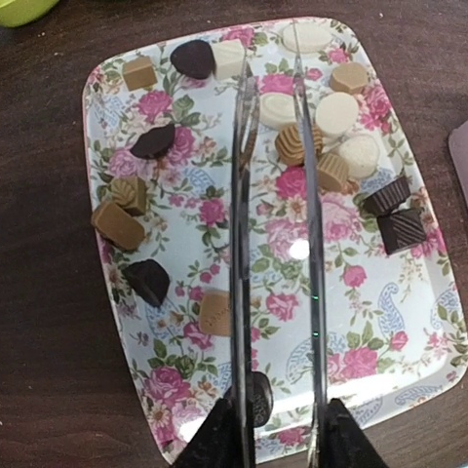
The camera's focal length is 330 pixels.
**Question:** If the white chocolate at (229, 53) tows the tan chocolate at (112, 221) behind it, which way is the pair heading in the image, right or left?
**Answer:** right

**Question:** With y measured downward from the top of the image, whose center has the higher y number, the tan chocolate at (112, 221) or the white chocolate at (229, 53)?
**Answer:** the tan chocolate

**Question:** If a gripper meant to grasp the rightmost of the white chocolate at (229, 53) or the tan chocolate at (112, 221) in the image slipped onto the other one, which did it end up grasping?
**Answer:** the tan chocolate

